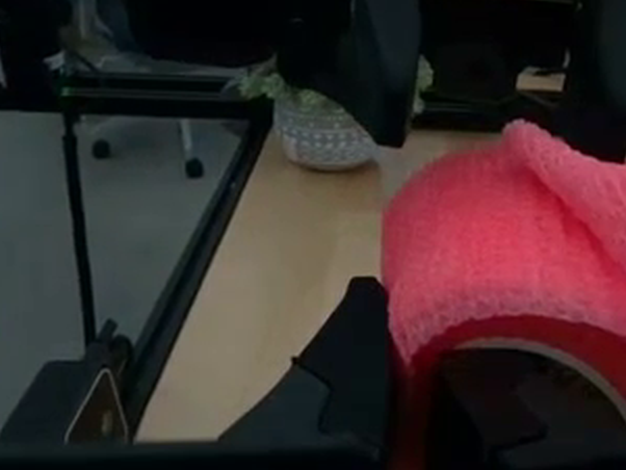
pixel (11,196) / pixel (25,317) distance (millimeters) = 648
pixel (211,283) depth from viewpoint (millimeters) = 413
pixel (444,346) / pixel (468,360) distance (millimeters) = 4
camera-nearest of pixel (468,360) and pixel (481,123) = pixel (468,360)
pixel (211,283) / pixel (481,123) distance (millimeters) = 327
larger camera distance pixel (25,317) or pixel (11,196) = pixel (11,196)
